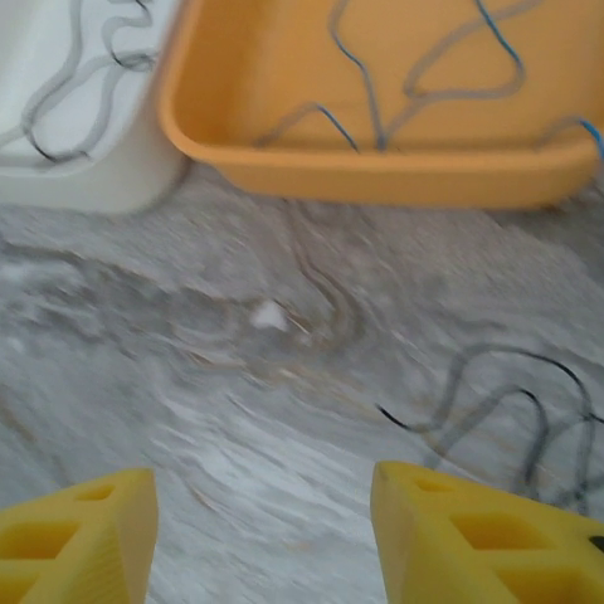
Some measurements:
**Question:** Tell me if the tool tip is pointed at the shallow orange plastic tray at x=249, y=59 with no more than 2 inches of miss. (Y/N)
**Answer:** N

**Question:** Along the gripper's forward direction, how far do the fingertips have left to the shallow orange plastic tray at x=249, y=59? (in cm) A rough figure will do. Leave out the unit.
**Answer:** 31

